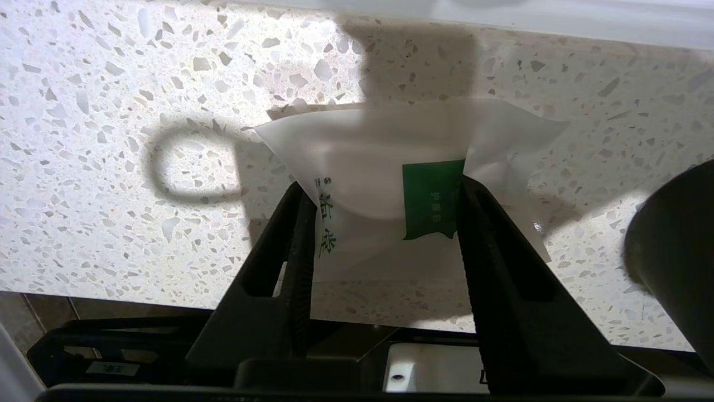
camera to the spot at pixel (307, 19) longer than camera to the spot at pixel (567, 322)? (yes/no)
Yes
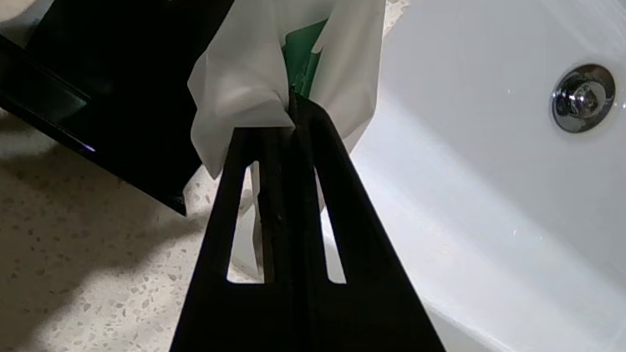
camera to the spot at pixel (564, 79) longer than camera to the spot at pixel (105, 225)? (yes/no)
Yes
